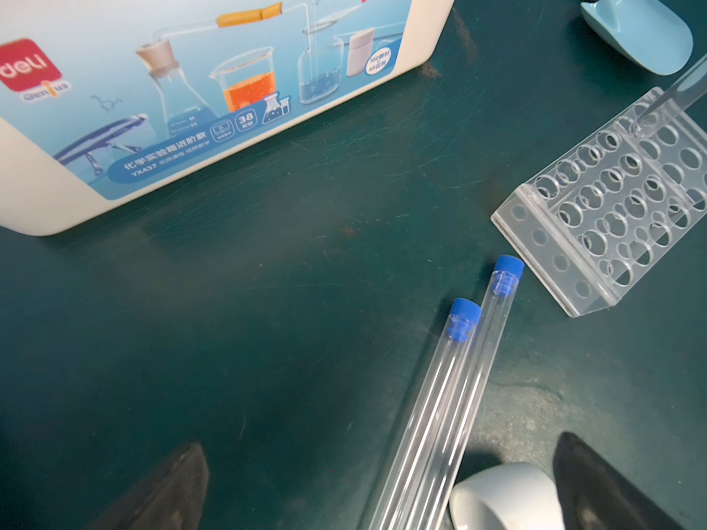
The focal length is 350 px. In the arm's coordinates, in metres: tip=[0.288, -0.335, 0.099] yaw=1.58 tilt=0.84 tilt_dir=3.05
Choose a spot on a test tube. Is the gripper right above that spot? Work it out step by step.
Test tube: pixel (443, 373)
Spot straight below the gripper: (353, 426)
Error right in the image ~ 0.047 m
Error up in the image ~ 0.023 m
Image right, in the arm's axes = (cos(yaw), sin(yaw)) = (cos(1.58), sin(1.58)) = (-0.009, 1.000)
Image up, in the arm's axes = (-sin(yaw), cos(yaw)) = (-1.000, -0.009)
Move = error right * image right + error up * image up = 0.047 * (-0.009, 1.000) + 0.023 * (-1.000, -0.009) = (-0.023, 0.047) m
Target = tip + move = (0.288, -0.335) + (-0.023, 0.047) = (0.265, -0.288) m
Length of the move = sqrt((-0.023)**2 + 0.047**2) = 0.052 m
Lined up (within 0.02 m)? 0.052 >= 0.02, so no
